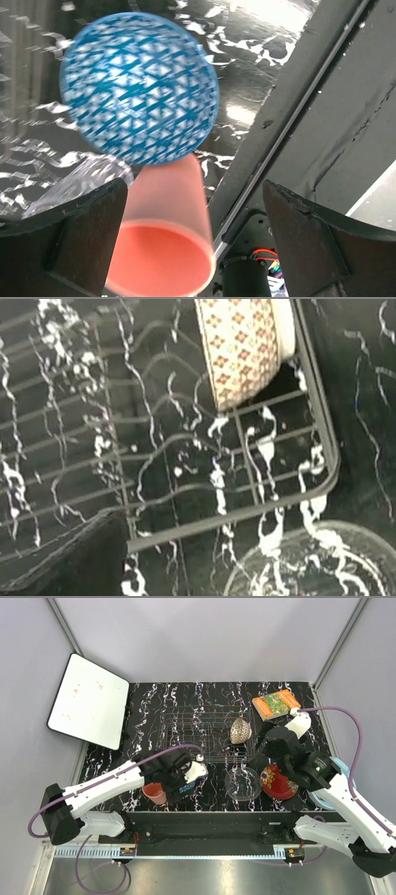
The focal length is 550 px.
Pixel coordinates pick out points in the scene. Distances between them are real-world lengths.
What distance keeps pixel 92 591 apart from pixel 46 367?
0.454 meters

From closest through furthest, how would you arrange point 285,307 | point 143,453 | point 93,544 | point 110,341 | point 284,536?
point 93,544, point 285,307, point 284,536, point 143,453, point 110,341

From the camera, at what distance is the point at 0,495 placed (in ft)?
1.781

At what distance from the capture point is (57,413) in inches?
21.04

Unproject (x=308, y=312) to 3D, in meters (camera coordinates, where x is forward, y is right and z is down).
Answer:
(0.450, 0.092, -0.114)

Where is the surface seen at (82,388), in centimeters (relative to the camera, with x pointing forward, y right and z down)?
(52.9, -10.5, -5.5)

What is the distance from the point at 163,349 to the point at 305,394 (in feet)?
0.461

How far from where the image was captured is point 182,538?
0.457m

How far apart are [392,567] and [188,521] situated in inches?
6.66

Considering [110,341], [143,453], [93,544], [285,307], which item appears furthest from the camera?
[110,341]

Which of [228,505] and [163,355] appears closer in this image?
[228,505]

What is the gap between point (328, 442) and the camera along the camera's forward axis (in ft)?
1.363

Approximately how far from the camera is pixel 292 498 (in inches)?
16.38

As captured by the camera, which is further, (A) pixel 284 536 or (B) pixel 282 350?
(A) pixel 284 536

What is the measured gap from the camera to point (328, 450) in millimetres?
414

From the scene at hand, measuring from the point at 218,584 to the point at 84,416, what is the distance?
0.663 feet

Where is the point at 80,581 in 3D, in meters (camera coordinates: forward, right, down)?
(0.120, -0.025, 0.029)

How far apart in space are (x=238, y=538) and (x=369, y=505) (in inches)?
4.23

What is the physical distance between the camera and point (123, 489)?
489 mm

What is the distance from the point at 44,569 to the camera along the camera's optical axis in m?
0.108

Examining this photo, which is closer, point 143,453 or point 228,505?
point 228,505

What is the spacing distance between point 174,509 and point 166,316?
177 mm

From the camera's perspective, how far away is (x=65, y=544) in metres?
0.123
